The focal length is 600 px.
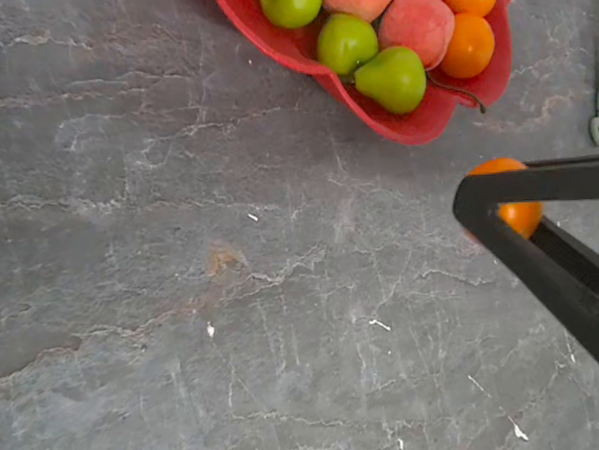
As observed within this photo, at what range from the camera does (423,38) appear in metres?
0.30

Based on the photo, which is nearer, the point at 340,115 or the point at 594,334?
the point at 594,334

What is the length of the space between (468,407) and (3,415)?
249mm

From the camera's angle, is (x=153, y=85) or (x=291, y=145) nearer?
(x=153, y=85)

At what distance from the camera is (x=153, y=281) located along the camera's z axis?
243 mm

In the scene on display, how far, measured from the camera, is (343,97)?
0.841 feet

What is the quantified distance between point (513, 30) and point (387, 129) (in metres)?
0.24

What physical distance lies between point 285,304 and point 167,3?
0.453ft

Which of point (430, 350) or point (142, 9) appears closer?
point (142, 9)

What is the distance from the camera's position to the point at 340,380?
294 millimetres

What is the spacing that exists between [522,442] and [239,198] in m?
0.24

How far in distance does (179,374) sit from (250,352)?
0.113ft

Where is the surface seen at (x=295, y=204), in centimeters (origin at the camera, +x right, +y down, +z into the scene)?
(-0.2, -0.9, 29.5)

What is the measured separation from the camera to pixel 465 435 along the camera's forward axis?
13.58 inches

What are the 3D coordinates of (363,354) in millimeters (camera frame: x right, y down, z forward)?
(33, 61, 306)

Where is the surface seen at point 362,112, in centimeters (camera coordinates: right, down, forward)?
(2.8, -4.6, 25.9)

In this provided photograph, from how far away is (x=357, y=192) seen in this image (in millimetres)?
323

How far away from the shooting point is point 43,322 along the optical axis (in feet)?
0.71

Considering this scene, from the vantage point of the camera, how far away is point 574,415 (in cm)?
42.0

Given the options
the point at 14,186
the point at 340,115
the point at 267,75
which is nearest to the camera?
the point at 14,186

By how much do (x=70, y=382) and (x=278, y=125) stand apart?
0.475 feet

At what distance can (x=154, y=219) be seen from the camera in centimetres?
24.8

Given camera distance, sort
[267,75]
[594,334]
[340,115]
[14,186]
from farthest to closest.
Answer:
1. [340,115]
2. [267,75]
3. [14,186]
4. [594,334]
